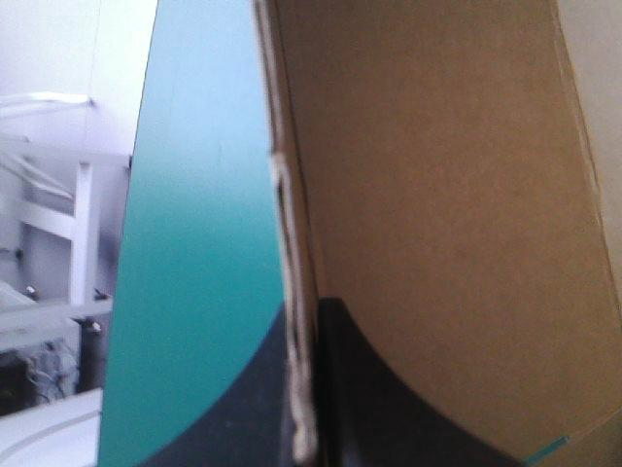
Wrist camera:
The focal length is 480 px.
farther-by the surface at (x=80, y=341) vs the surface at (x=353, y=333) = 163 centimeters
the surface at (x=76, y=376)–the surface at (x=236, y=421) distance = 192 centimeters
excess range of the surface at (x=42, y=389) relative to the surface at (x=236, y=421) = 166 centimeters
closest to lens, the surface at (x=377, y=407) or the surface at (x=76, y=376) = the surface at (x=377, y=407)
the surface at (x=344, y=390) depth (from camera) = 8 centimeters
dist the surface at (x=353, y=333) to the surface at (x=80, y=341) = 187 centimeters
